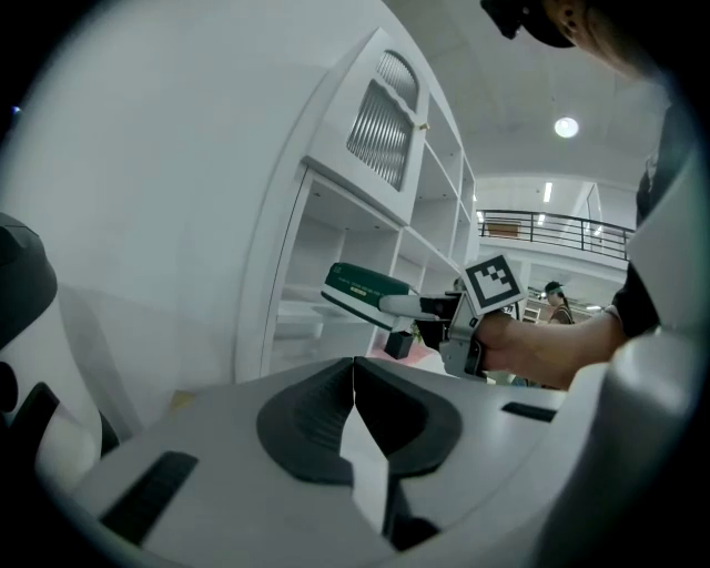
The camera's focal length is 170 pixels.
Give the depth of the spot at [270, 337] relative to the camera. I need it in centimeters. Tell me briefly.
Close to 25.2 centimeters.
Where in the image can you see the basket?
I can't spot any basket.
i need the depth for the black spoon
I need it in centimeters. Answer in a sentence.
I don't see the black spoon anywhere in the frame.
